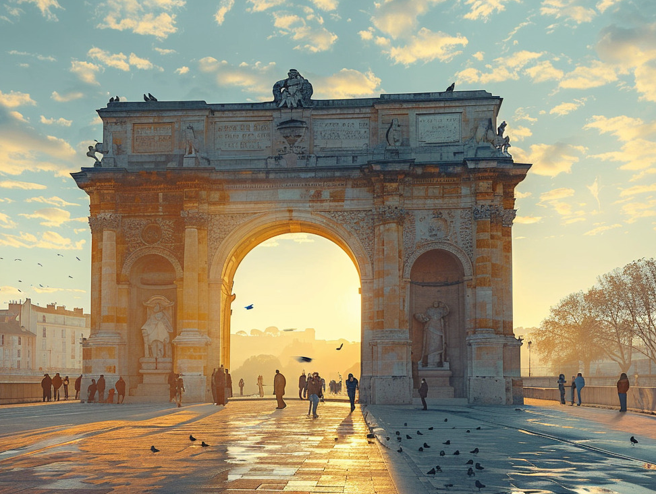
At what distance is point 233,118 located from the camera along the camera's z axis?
33.6 meters

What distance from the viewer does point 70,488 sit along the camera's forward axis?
315 inches

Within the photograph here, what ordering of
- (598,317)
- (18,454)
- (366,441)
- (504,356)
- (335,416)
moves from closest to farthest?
1. (18,454)
2. (366,441)
3. (335,416)
4. (504,356)
5. (598,317)

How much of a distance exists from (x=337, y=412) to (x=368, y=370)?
6566mm

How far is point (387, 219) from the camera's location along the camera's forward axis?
105 ft

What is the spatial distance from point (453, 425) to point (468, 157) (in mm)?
16306

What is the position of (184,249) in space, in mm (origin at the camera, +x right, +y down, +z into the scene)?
(-6574, 104, 32633)

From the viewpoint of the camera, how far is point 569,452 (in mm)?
12556

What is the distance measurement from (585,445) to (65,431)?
36.5ft

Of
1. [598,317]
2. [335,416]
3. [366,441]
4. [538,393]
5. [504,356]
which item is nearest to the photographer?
[366,441]

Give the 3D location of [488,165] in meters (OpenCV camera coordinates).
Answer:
(7.00, -3.55, 31.86)

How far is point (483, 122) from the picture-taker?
33003 millimetres

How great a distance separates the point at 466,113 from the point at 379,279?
865cm

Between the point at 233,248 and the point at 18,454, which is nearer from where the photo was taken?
the point at 18,454

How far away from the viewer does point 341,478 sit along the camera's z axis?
9089 mm

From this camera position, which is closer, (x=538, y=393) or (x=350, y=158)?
(x=350, y=158)

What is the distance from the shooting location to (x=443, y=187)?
32785mm

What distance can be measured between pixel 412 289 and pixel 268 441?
68.5 ft

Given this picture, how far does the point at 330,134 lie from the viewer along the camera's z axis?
3340 cm

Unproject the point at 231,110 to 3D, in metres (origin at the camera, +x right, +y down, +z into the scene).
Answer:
(-4.52, -6.37, 33.52)

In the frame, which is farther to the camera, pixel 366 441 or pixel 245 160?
pixel 245 160

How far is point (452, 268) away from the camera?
3406cm

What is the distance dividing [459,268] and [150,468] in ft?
83.4
